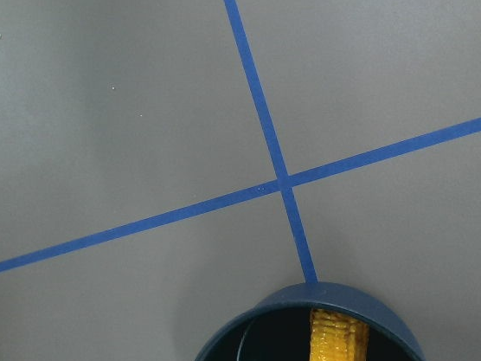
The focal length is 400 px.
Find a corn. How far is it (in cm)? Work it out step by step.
Location: (339, 335)
Opposite edges: (310, 351), (365, 352)
Apparent size = √((365 − 310)² + (352 − 351)²) = 55 px
Actual size ≈ 4.0 cm
Distance = focal length × actual size ÷ apparent size = 400 × 4.0 ÷ 55 = 29.1 cm
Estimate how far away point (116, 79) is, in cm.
37.4
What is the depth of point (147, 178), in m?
0.366
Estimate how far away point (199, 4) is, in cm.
35.6
